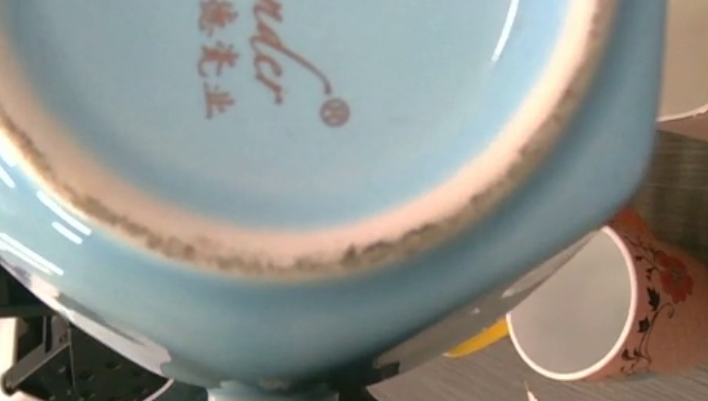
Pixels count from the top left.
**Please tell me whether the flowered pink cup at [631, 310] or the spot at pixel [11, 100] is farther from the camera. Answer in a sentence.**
The flowered pink cup at [631, 310] is further.

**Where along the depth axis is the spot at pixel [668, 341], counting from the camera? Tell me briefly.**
Roughly 32.0 cm.

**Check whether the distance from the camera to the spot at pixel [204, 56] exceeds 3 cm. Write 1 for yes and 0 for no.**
1

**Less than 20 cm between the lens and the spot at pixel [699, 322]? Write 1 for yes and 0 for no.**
0

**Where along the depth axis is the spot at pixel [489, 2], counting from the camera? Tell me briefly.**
7.1 cm or so.

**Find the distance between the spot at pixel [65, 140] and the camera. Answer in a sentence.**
It's roughly 6.3 cm from the lens.

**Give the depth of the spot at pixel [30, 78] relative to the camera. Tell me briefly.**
Around 6.3 cm.

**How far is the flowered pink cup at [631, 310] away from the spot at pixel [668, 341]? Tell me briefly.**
Around 3.1 cm.

